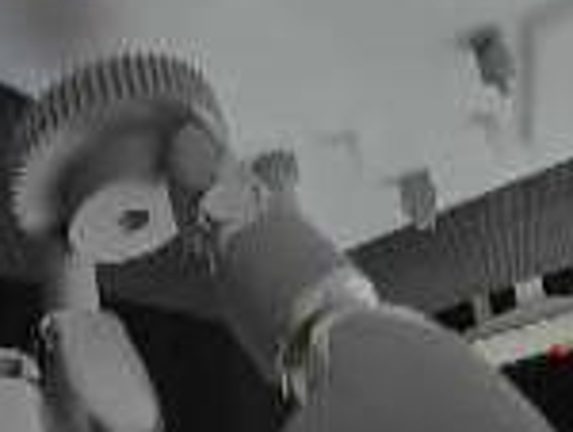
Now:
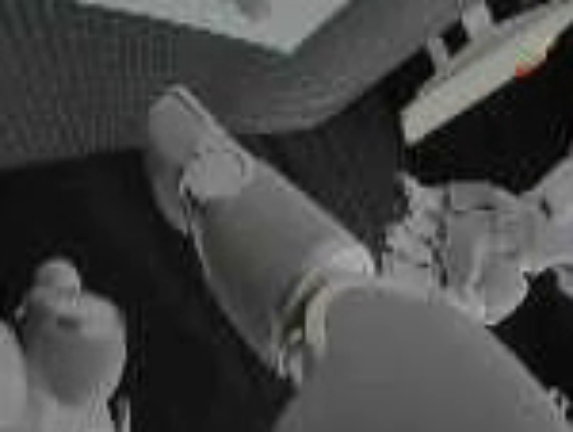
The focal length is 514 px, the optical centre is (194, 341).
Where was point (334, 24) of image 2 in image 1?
[381, 248]
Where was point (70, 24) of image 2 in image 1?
[13, 122]
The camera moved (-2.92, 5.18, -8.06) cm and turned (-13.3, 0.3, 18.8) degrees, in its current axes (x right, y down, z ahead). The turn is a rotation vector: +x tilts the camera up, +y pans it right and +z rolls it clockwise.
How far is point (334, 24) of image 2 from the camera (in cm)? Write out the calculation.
In image 1: (381, 248)
Lens distortion: too large to triangulate
Depth: about 45.3 cm
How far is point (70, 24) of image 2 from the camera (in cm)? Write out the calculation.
In image 1: (13, 122)
Lens distortion: too large to triangulate
Depth: about 24.4 cm
